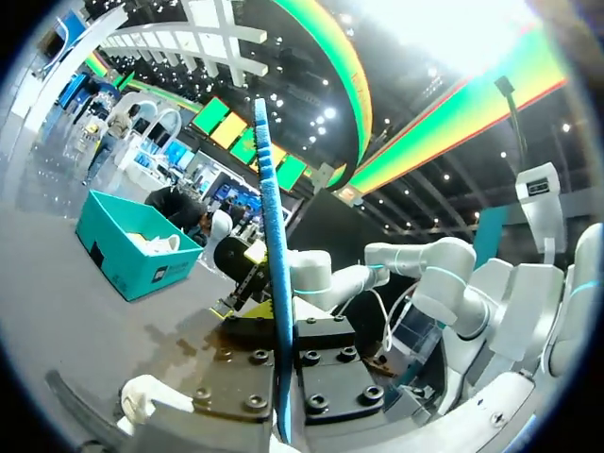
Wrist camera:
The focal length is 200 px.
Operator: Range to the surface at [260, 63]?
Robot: The camera is 4.03 m from the surface at [260, 63].
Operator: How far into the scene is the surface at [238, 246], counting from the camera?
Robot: 0.34 m or so.
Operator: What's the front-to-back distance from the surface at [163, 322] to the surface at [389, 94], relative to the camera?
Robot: Estimated 3.14 m.
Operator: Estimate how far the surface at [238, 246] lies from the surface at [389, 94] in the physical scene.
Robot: About 4.95 m.
